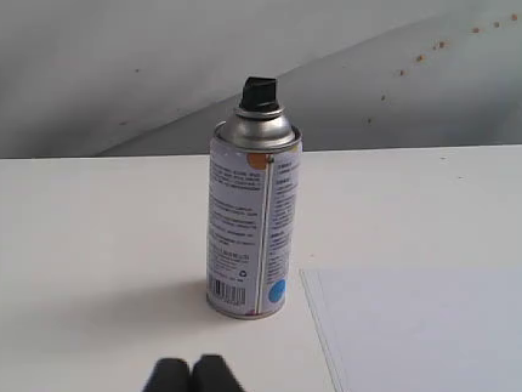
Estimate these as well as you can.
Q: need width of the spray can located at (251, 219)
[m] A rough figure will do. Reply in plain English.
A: The spray can located at (251, 219) measures 0.06m across.
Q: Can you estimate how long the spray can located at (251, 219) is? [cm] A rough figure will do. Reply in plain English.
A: Tip to tip, the spray can located at (251, 219) measures about 16cm.
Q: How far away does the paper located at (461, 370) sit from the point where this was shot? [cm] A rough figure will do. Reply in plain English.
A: The paper located at (461, 370) lies at roughly 39cm from the camera.
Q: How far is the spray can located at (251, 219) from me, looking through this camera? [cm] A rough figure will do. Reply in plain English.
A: Looking through the camera, the spray can located at (251, 219) is about 38cm away.
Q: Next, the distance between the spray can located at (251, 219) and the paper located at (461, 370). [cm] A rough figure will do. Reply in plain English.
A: The 3D distance between the spray can located at (251, 219) and the paper located at (461, 370) comes to 17cm.
